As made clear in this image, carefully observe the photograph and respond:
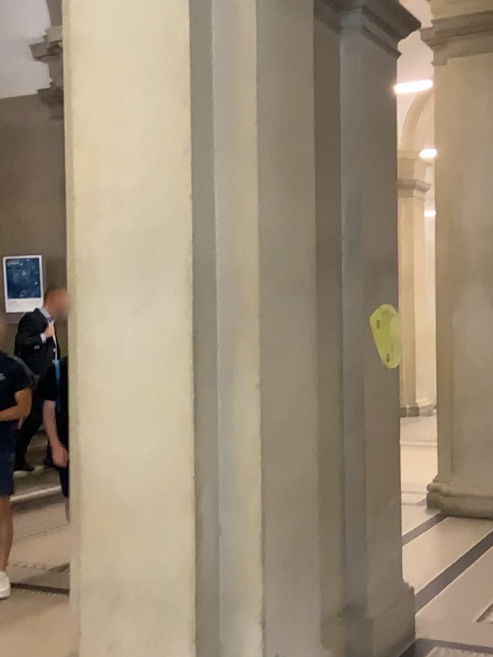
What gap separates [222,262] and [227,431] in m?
0.63

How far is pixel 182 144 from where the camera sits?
3508 millimetres

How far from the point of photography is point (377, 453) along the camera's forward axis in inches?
184

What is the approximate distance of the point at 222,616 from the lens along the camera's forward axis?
362cm

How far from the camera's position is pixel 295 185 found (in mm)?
3894

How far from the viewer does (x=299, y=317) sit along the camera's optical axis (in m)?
3.89

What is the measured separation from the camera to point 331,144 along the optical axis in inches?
170

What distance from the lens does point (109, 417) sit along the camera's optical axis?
12.0 feet

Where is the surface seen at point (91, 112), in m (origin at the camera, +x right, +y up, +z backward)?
(-0.59, 0.83, -3.71)

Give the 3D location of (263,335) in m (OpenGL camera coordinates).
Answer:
(0.07, -0.03, -3.74)

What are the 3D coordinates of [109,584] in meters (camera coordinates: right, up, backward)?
(-0.51, -0.96, -3.65)

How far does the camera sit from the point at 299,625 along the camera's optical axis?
3857mm

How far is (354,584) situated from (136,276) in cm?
194

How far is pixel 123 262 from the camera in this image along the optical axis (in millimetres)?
3633
